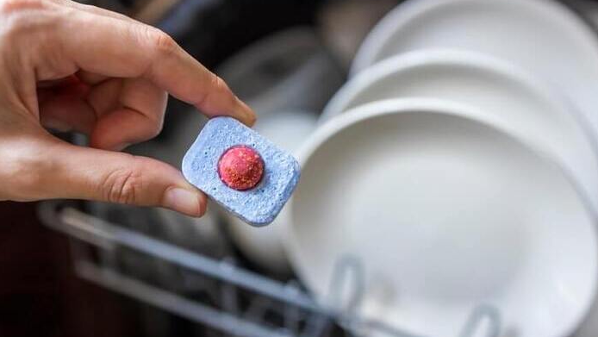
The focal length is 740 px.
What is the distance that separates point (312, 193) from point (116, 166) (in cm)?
27

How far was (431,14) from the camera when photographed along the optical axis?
74 cm

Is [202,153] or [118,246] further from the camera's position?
[118,246]

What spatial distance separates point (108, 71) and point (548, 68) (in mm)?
504

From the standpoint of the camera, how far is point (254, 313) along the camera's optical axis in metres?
0.74

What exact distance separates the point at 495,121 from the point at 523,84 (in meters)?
0.08

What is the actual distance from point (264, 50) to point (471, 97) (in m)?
0.25

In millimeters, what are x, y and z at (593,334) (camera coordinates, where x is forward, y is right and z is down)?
(642, 255, 144)

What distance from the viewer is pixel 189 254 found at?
23.9 inches

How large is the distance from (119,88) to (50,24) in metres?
0.07

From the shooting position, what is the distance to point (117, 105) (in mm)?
455

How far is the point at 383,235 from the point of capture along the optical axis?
25.2 inches

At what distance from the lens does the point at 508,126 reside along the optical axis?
22.1 inches

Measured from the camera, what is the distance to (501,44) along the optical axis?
75cm

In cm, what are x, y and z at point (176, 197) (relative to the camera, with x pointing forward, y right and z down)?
(39, -7, 2)

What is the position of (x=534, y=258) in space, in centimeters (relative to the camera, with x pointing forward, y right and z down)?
(62, 20, 8)

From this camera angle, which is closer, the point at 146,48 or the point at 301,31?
the point at 146,48

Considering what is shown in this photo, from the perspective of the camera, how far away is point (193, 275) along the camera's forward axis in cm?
74

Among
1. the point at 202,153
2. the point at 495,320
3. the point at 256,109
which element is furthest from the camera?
the point at 256,109

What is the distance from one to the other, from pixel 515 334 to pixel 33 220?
462mm

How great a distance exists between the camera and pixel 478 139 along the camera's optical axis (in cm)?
59

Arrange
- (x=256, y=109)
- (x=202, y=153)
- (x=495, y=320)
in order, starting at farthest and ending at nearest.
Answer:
1. (x=256, y=109)
2. (x=495, y=320)
3. (x=202, y=153)

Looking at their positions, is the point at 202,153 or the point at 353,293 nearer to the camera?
the point at 202,153
